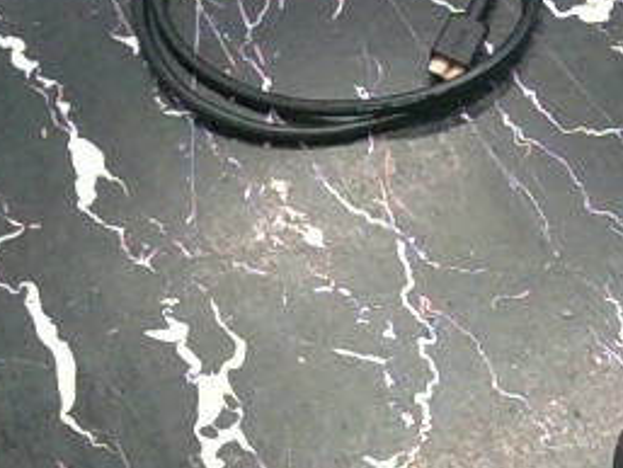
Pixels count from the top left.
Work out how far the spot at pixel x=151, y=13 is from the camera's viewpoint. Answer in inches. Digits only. 15.6
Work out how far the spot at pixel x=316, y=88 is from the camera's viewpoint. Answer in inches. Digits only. 14.9
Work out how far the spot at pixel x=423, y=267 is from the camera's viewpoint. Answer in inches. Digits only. 13.6
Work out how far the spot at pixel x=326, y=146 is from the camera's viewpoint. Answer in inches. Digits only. 14.5
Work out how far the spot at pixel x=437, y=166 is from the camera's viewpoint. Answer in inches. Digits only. 14.2
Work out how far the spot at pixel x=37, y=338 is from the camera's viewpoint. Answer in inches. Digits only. 13.6
